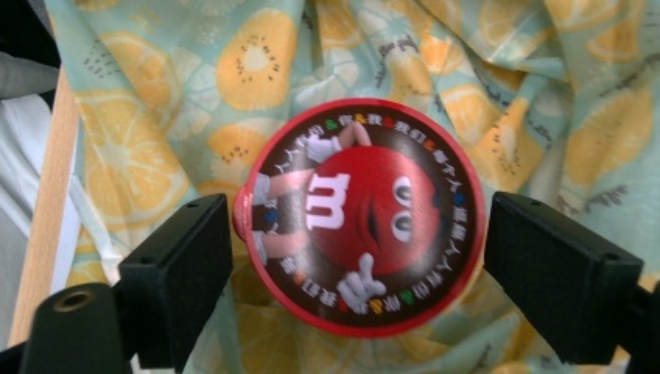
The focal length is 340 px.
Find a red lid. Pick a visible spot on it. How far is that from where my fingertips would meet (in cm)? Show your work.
Where the fingertips would meet: pixel (356, 206), depth ≈ 11.2 cm
Red lid: pixel (360, 222), depth ≈ 8.6 cm
Forward = object depth − fingertip depth = 8.6 − 11.2 = -2.6 cm
Right of the fingertips ≈ -0.1 cm
Down from the fingertips ≈ 0.2 cm
Total distance = √(forward² + right² + down²) = √((-2.6)² + (-0.1)² + 0.2²) = 2.6 cm
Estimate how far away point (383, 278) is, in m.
0.083
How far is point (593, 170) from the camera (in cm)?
12.9
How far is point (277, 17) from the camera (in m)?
0.149
